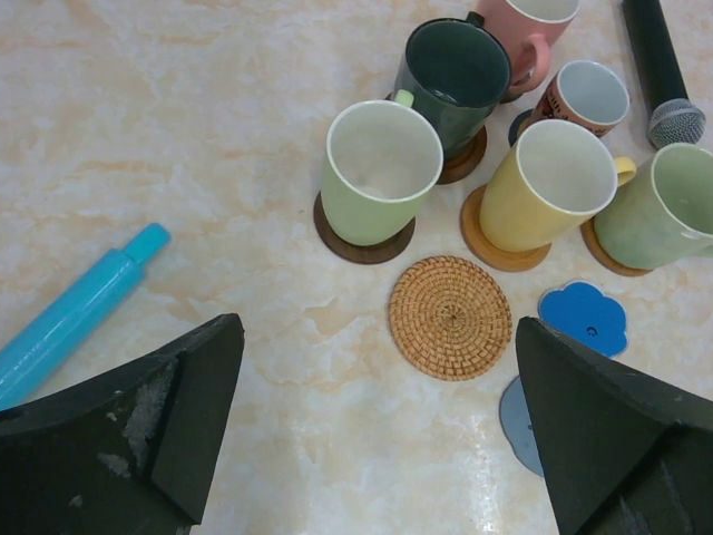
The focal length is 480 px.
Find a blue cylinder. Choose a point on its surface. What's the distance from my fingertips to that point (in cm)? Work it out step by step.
Where the fingertips would meet: at (375, 330), depth ≈ 14.9 cm
Blue cylinder: at (51, 334), depth ≈ 32.1 cm
Forward = object depth − fingertip depth = 32.1 − 14.9 = 17.2 cm
Right of the fingertips ≈ -21.8 cm
Down from the fingertips ≈ 2.6 cm
Total distance = √(forward² + right² + down²) = √(17.2² + (-21.8)² + 2.6²) = 27.9 cm
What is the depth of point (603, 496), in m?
0.091
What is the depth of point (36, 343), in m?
0.316
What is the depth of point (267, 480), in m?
0.343
